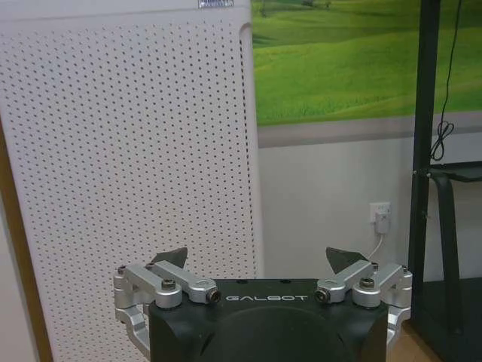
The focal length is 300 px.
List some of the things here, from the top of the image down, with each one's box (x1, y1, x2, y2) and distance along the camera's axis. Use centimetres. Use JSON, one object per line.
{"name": "green landscape picture", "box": [252, 0, 482, 126], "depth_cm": 109.8}
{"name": "black cable", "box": [430, 0, 462, 161], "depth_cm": 113.0}
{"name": "black metal rack", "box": [409, 0, 482, 362], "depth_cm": 95.3}
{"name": "white perforated pegboard", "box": [0, 7, 261, 362], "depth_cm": 63.7}
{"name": "white wall socket", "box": [370, 202, 391, 223], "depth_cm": 120.6}
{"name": "white power plug", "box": [375, 212, 390, 235], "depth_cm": 119.1}

